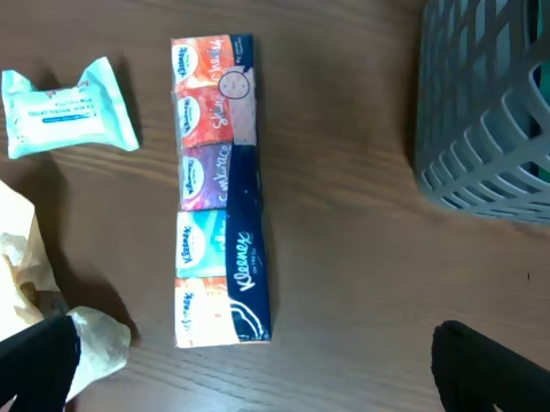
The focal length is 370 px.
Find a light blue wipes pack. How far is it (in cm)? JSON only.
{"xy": [70, 116], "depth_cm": 33.4}
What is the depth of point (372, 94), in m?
0.38
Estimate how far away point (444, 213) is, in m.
0.35
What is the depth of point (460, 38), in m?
0.24
